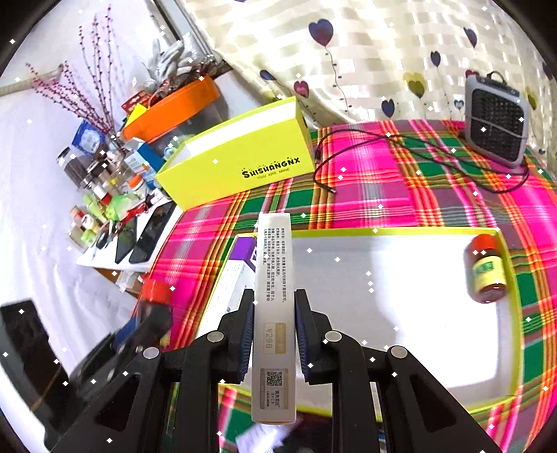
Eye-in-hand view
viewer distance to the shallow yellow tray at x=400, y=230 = 168 mm
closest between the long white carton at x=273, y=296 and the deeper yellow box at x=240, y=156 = the long white carton
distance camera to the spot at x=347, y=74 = 332 mm
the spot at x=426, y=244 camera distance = 165 mm
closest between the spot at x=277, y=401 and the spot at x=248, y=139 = the spot at x=277, y=401
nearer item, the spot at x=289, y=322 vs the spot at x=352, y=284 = the spot at x=289, y=322
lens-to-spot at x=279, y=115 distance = 372 mm
